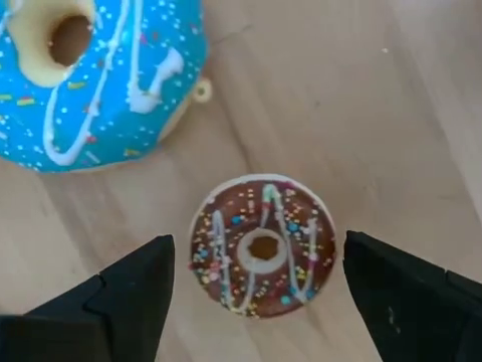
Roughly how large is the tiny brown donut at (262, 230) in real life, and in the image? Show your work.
Real span ≈ 4.9 cm
Edge pixels: (263, 174), (263, 317)
Span in the image = 317 − 174 = 143 px
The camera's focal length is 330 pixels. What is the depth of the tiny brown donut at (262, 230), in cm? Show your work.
Depth = focal length × real span / span in the image = 330 × 4.9 / 143 = 11.3 cm
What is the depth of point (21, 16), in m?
0.10
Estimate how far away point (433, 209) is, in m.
0.13
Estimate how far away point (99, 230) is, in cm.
14.0
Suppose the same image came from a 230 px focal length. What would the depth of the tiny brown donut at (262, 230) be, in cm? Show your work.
Depth = focal length × real span / span in the image = 230 × 4.9 / 143 = 7.9 cm
